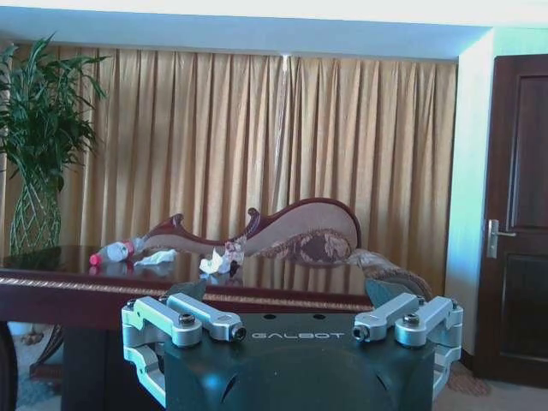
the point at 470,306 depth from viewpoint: 87 inches
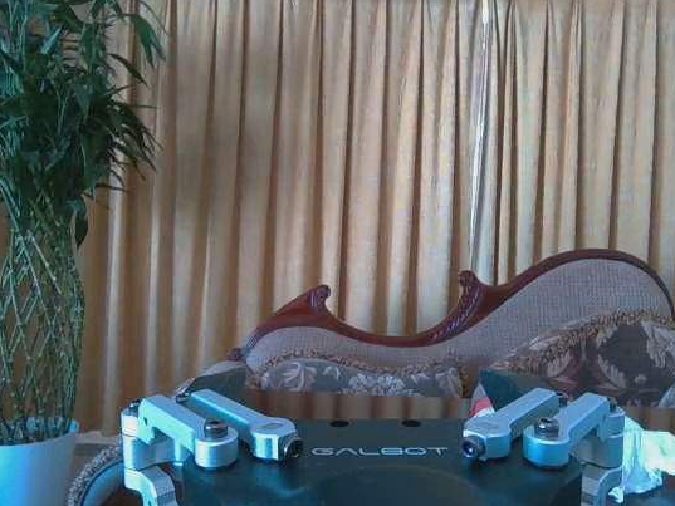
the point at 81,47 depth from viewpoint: 72 inches
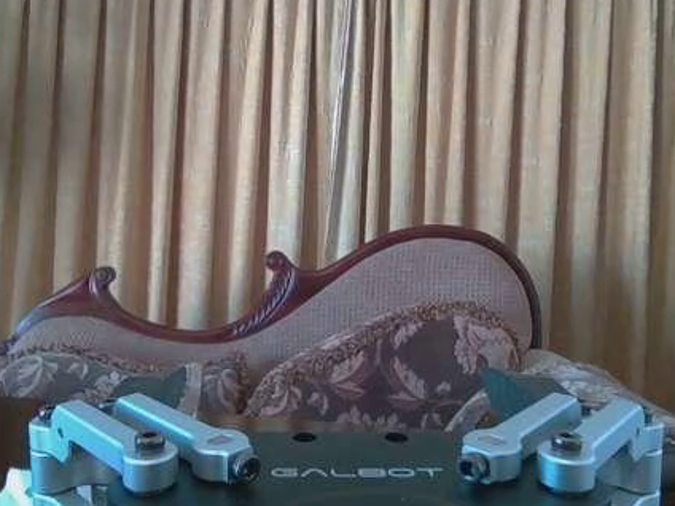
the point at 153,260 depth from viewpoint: 98 inches
